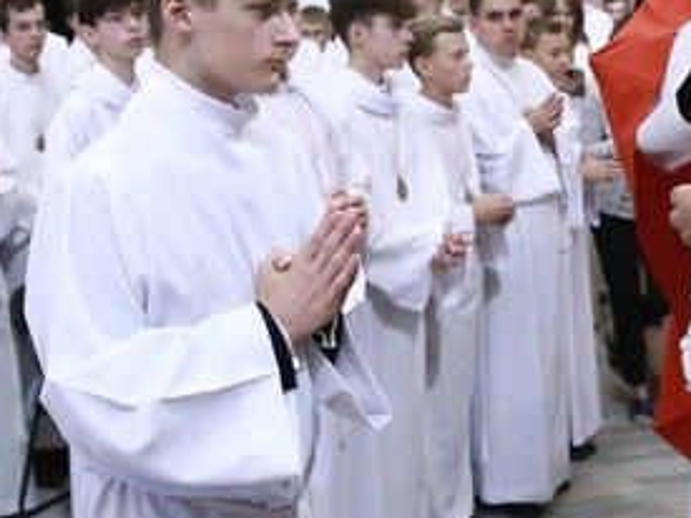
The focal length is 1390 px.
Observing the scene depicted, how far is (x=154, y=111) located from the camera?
231cm

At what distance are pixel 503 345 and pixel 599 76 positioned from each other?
2569 millimetres

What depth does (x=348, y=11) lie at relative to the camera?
4.71m

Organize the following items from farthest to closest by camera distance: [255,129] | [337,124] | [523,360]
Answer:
[523,360] → [337,124] → [255,129]

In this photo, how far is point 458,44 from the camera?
4.89 metres

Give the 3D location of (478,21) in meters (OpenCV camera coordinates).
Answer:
(0.54, -0.97, 5.72)

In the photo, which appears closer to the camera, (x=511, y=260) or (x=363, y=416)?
(x=363, y=416)

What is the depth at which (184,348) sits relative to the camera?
83.2 inches

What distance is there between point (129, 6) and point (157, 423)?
343 cm

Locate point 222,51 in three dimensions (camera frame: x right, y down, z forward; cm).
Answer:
(-20, -34, 228)

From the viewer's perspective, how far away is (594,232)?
7285 mm

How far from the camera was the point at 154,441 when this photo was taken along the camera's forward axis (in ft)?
6.82

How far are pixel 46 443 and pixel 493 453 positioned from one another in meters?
2.04

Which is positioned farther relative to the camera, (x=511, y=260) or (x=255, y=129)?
(x=511, y=260)

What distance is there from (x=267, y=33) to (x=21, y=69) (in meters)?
4.41

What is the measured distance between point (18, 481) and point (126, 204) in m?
3.65

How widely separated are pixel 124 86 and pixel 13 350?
1335mm

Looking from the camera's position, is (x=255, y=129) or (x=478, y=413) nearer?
(x=255, y=129)

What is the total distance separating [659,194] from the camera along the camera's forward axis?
2653 millimetres

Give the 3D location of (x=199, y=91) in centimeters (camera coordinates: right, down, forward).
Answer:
(-25, -28, 232)

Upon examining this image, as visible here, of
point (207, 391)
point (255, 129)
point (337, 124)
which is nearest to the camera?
point (207, 391)

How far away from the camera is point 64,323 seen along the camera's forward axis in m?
2.16

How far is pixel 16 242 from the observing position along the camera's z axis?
19.6ft
